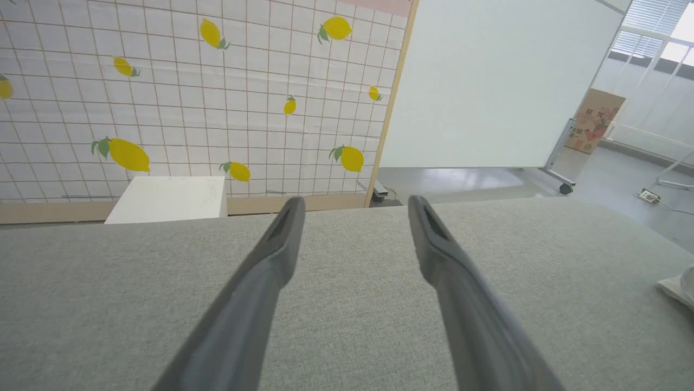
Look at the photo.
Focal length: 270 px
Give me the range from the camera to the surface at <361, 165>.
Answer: Somewhere near 35.2 in.
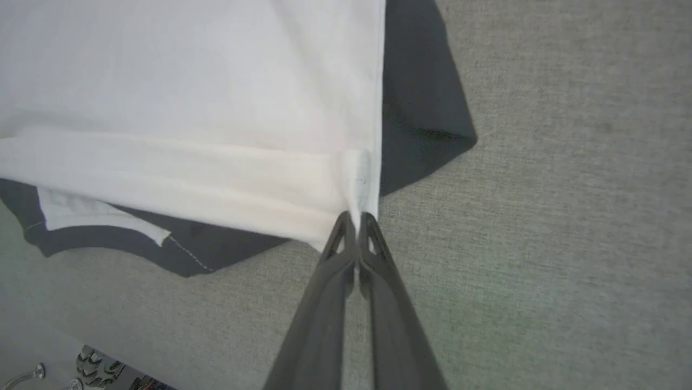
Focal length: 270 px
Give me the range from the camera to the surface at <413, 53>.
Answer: Somewhere near 4.2 in.
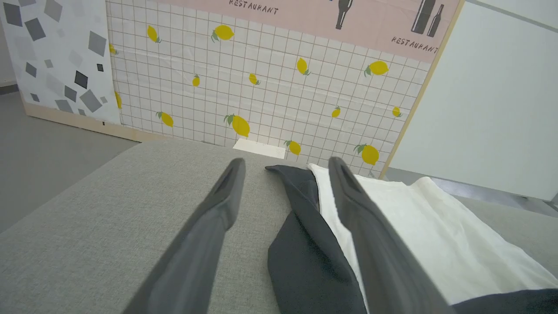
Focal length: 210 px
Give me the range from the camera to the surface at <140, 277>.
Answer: Somewhere near 7.9 in.
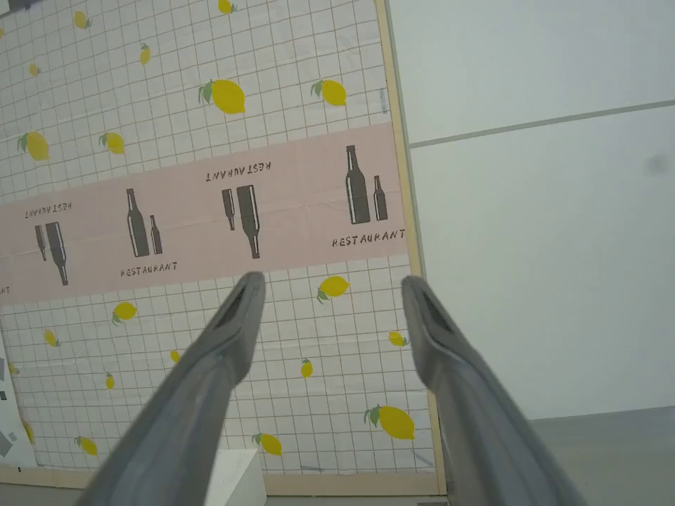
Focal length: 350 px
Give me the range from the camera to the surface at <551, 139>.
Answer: Somewhere near 36.2 in.
